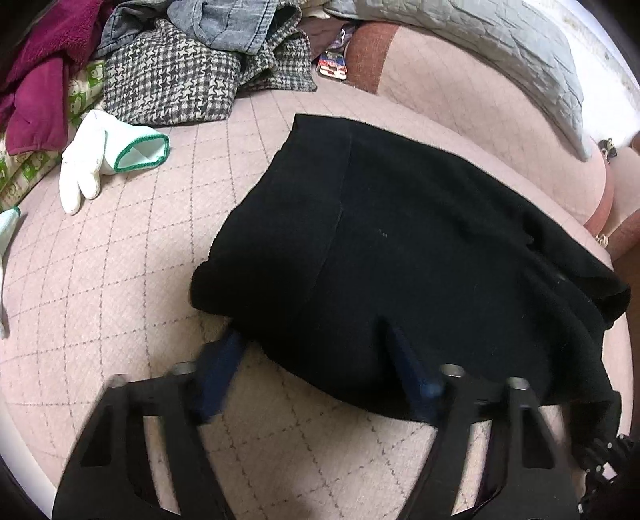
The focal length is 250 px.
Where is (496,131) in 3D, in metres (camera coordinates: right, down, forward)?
(0.545, -0.398, 0.521)

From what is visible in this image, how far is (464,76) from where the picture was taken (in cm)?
48.0

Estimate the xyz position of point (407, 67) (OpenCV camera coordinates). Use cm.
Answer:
(26.3, -56.6, 51.3)

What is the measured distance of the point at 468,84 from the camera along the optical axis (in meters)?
0.486

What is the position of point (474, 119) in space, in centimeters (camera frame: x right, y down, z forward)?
(46.1, -41.8, 52.2)

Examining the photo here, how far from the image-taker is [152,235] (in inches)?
7.36

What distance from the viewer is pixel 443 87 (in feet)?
1.644

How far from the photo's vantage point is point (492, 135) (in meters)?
0.528

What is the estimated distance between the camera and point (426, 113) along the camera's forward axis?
0.539 meters

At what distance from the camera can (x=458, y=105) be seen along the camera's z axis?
508 millimetres

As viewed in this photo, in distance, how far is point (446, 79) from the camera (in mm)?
495

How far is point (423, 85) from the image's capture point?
1.681ft
